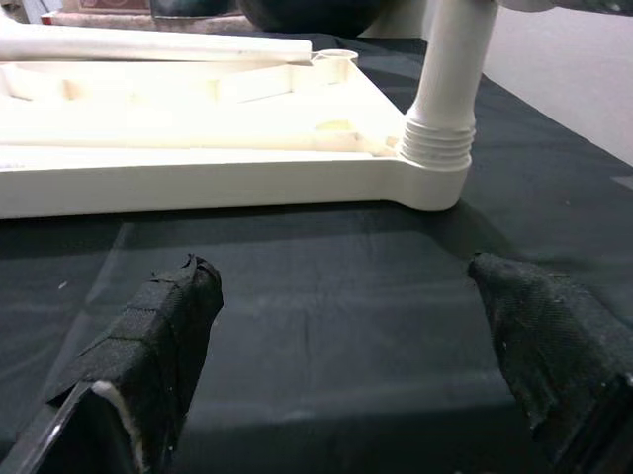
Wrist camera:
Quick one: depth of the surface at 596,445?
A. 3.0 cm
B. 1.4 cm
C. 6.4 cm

C

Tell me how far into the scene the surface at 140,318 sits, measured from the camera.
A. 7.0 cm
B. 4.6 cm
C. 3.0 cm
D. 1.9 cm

A

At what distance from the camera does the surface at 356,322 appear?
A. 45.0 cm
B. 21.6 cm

B

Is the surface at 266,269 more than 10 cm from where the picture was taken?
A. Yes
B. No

A

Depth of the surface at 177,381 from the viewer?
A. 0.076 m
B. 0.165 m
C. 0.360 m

A

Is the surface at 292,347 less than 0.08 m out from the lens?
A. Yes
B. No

B

